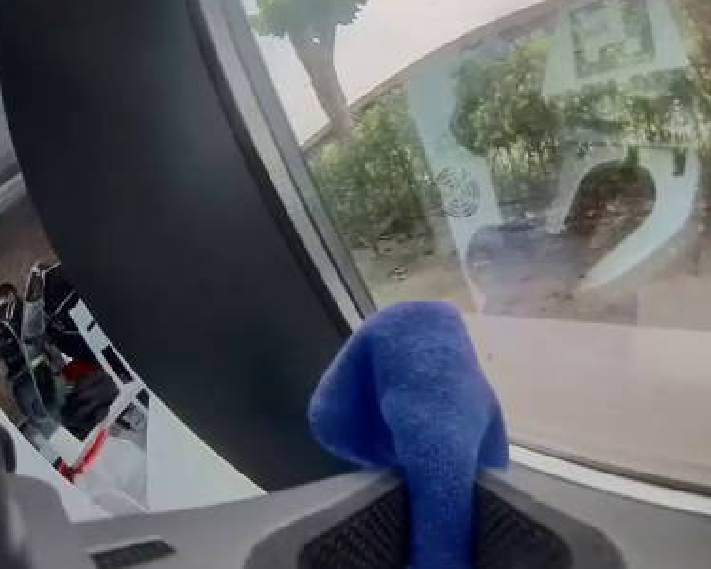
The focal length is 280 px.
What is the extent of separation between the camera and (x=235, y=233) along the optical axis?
17.1 centimetres

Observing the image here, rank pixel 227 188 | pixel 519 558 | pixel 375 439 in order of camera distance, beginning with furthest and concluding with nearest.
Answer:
pixel 227 188
pixel 375 439
pixel 519 558

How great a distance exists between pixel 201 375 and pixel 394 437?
0.447 ft

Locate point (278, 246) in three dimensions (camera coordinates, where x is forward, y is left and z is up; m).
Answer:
(0.182, 0.047, 0.023)

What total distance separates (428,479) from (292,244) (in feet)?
0.49

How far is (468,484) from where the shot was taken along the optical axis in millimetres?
70

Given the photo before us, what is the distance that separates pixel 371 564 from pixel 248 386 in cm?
14.2

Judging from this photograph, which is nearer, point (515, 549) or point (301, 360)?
point (515, 549)

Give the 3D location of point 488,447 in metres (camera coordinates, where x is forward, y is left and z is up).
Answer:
(0.081, -0.044, -0.057)

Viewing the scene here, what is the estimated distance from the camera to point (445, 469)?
0.07m

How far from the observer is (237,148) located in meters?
0.16

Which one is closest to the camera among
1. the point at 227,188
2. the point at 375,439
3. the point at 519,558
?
the point at 519,558

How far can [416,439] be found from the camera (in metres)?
0.08

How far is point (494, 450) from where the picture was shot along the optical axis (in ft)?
0.27

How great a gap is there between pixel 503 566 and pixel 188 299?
190 mm

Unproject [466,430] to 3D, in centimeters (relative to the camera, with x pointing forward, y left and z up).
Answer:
(7.9, -3.4, -4.7)

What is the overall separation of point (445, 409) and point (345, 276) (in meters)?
0.13

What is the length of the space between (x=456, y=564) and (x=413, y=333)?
0.277 feet

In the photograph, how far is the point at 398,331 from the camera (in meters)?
0.10

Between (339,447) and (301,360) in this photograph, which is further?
(301,360)

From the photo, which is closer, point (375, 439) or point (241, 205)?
point (375, 439)

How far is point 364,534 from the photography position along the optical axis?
0.06m

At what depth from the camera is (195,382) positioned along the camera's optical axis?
0.17 metres
